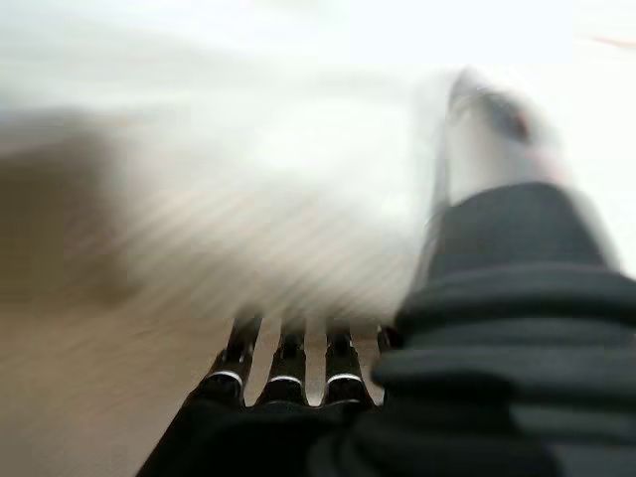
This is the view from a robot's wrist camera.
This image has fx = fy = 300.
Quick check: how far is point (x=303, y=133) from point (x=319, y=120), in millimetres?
11

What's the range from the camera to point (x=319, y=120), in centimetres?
15.0

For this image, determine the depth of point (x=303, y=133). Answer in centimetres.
14.8

